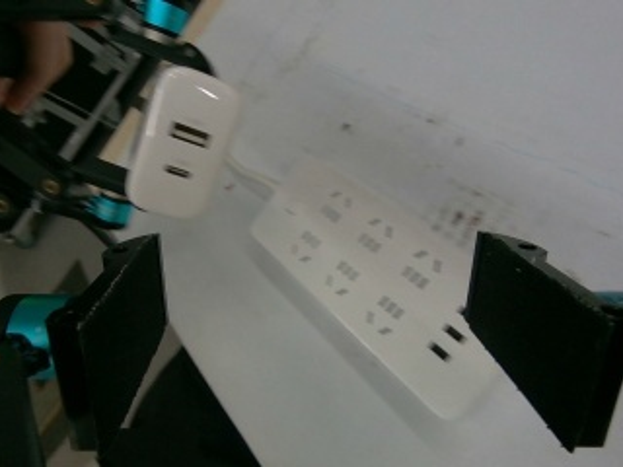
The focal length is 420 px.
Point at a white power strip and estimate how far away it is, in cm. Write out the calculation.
Pixel: (386, 275)
Endpoints: (293, 178), (494, 379)
Size in pixels = sqrt((494 - 293)**2 + (379 - 178)**2) = 284 px
Real size ~ 20.7 cm
Distance from the camera = focal length * real size / size in pixels = 420 * 20.7 / 284 = 30.6 cm
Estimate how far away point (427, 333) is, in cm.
26.0
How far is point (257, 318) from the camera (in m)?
0.373
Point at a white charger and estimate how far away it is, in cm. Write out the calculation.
Pixel: (191, 115)
Endpoints: (157, 210), (206, 77)
Size in pixels = sqrt((206 - 157)**2 + (210 - 77)**2) = 142 px
Real size ~ 5.1 cm
Distance from the camera = focal length * real size / size in pixels = 420 * 5.1 / 142 = 15.1 cm
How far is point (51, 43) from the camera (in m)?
0.194
